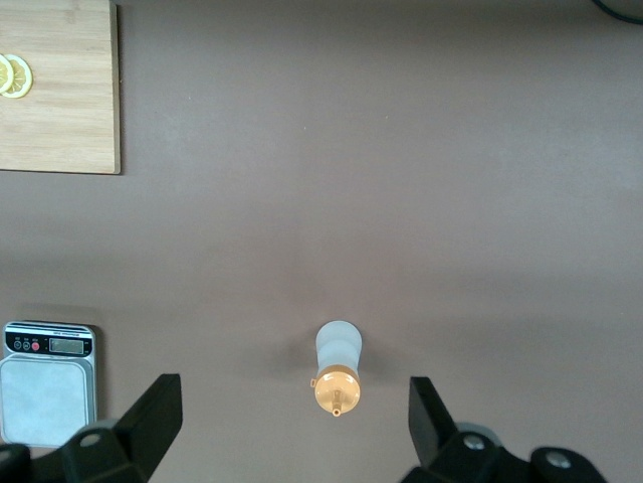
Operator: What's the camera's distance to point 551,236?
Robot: 56.7 centimetres
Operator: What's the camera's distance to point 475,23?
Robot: 53.2 centimetres
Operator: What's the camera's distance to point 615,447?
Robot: 60.5 centimetres
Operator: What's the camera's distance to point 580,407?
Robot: 59.9 centimetres
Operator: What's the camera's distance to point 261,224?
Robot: 58.6 centimetres
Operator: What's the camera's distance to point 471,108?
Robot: 54.7 centimetres
